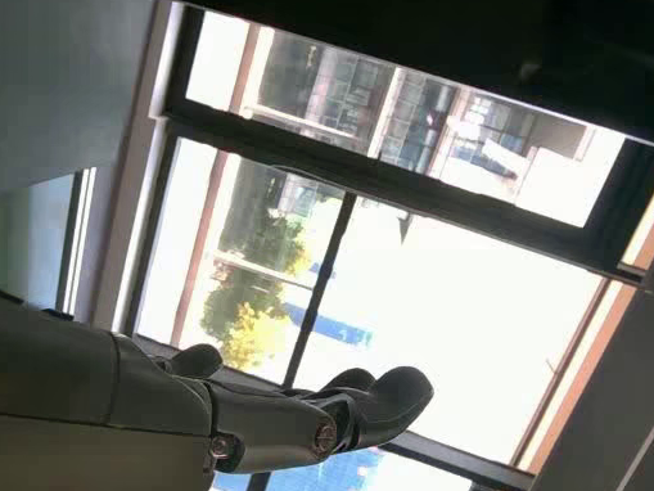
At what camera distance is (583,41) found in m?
0.35

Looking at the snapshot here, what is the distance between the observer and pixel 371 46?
1.174 ft

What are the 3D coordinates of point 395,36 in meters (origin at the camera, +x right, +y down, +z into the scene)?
(0.043, -0.134, 0.354)

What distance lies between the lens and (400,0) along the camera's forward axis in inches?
13.71

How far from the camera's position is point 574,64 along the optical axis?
0.35 m

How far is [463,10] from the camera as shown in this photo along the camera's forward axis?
13.68 inches

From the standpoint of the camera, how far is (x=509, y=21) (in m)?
0.35

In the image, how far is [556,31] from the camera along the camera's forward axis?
0.35 meters

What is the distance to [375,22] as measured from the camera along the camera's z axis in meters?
0.35

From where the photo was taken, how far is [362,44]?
357 mm
